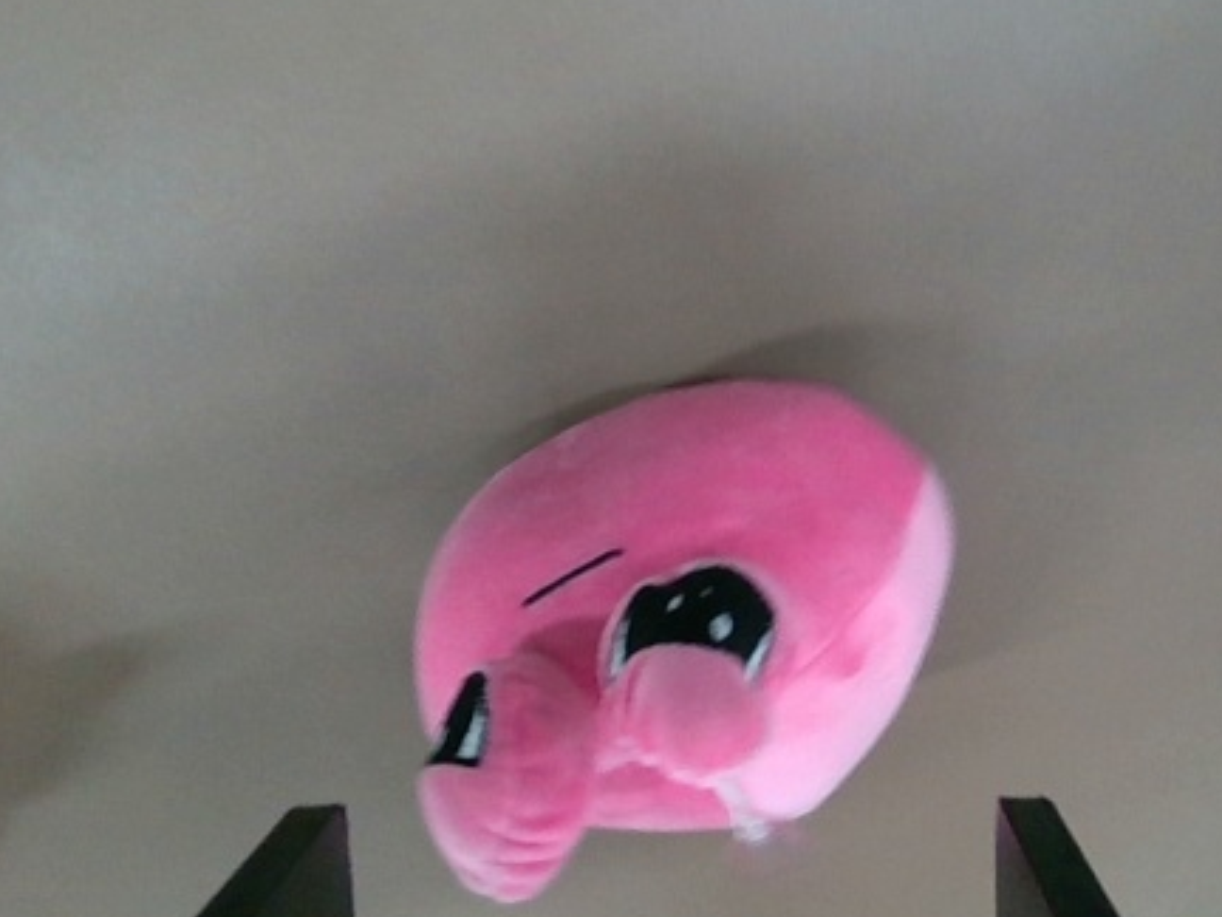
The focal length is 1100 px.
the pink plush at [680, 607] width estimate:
17 cm
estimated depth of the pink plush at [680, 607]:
27 cm
